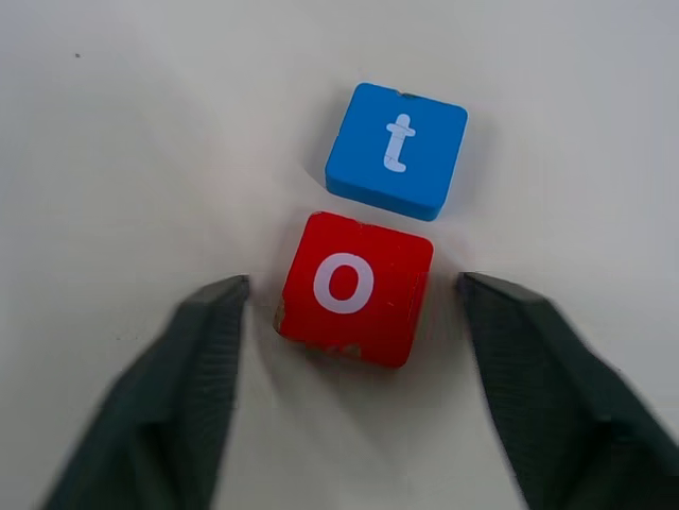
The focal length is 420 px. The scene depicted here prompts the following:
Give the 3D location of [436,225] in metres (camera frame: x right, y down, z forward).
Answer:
(0.030, -0.008, 0.123)

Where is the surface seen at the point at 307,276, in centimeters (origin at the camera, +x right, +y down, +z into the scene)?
(-0.7, 0.6, 10.5)

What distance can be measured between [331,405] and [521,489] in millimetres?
47

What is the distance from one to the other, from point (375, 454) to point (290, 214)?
0.227ft

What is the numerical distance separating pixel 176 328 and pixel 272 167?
7.0 centimetres

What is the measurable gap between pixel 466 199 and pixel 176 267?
88 mm

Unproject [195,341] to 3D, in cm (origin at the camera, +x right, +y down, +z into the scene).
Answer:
(-2.3, 1.4, 6.9)

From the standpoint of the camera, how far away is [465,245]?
0.398 ft

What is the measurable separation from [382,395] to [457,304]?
1.26 inches

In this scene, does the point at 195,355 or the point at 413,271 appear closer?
the point at 195,355

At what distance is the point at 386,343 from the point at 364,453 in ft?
0.095

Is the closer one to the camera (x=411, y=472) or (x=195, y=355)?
(x=195, y=355)

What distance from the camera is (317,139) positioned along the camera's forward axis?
13.2cm

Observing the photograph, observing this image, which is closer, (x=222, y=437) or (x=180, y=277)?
(x=222, y=437)

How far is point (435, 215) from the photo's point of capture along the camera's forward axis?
0.382 feet

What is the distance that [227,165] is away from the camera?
13.0 cm

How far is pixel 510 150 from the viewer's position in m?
0.130

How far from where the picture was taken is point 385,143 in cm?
11.5

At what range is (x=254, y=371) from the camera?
10.9cm

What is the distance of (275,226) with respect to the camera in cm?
12.4

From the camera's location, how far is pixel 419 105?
0.388 ft
